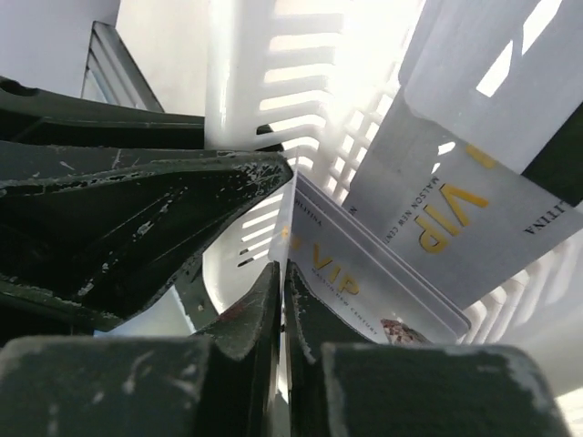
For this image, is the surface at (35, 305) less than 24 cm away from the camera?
yes
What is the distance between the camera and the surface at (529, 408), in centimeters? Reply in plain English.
The surface at (529, 408) is at a depth of 3.0 cm.
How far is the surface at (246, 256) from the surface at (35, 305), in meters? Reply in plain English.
The straight-line distance between the surface at (246, 256) and the surface at (35, 305) is 0.082 m.
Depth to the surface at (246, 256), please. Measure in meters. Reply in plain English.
From the lens, the surface at (246, 256) is about 0.163 m away.
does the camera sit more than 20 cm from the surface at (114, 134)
no
